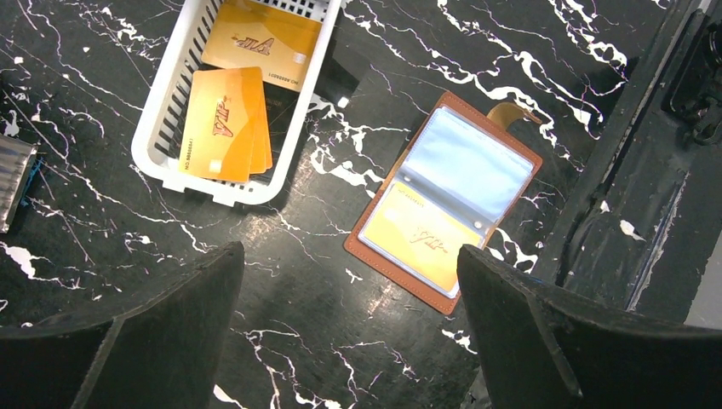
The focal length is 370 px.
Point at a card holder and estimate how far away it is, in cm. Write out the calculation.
Pixel: (465, 169)
Edges: (399, 158), (499, 222)
Apparent span = √((499 - 399)² + (222 - 158)²) = 119 px
Real span ≈ 10.0 cm
Distance from the camera = focal length × real span / apparent span = 370 × 10.0 / 119 = 31.1 cm
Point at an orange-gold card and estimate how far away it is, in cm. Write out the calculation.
Pixel: (226, 123)
Edges: (188, 116), (268, 128)
Apparent span = √((268 - 188)² + (128 - 116)²) = 81 px
Real span ≈ 6.2 cm
Distance from the camera = focal length × real span / apparent span = 370 × 6.2 / 81 = 28.3 cm
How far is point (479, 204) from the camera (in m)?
0.307
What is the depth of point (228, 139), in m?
0.287
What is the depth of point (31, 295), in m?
0.264
